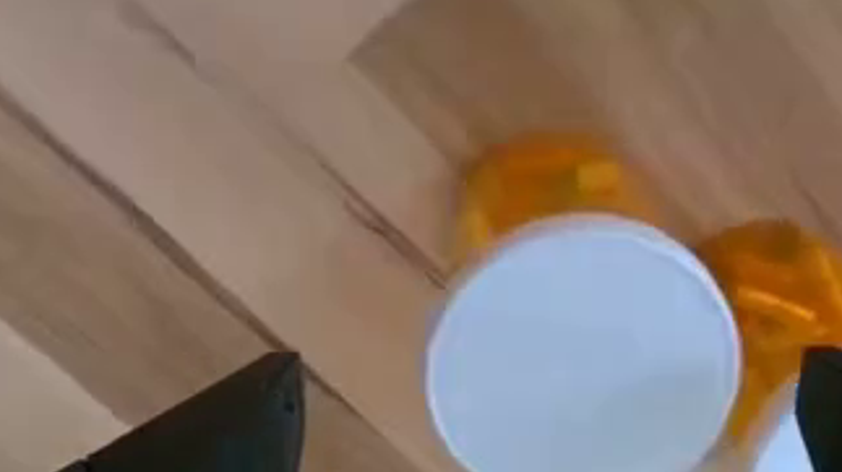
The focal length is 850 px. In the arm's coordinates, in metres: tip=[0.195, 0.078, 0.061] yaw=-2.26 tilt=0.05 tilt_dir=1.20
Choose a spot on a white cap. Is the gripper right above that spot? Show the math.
White cap: at (585, 337)
Going straight down, the gripper lands at: (565, 345)
Error right in the picture ≈ 0.003 m
Error up in the picture ≈ 0.001 m
Picture right, in the arm's axes = (cos(yaw), sin(yaw)) = (cos(-2.26), sin(-2.26)) = (-0.636, -0.772)
Picture up, in the arm's axes = (-sin(yaw), cos(yaw)) = (0.772, -0.636)
Move = error right × picture right + error up × picture up = 0.003 × (-0.636, -0.772) + 0.001 × (0.772, -0.636) = (-0.001, -0.003) m
Goal = tip + move = (0.195, 0.078) + (-0.001, -0.003) = (0.194, 0.075) m
Length of the move = √((-0.001)² + (-0.003)²) = 0.003 m
Lined up (within 0.02 m)? 0.003 < 0.02, so yes
